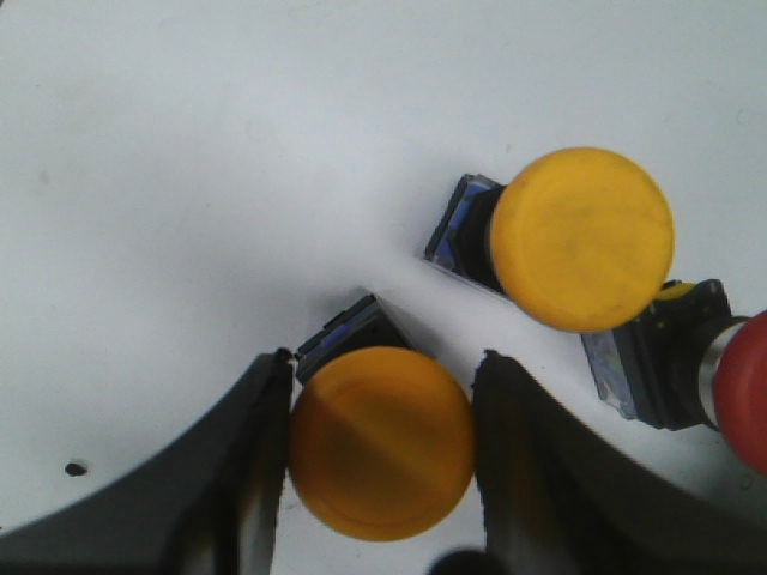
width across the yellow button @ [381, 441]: 4 centimetres
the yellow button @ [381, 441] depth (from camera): 12 centimetres
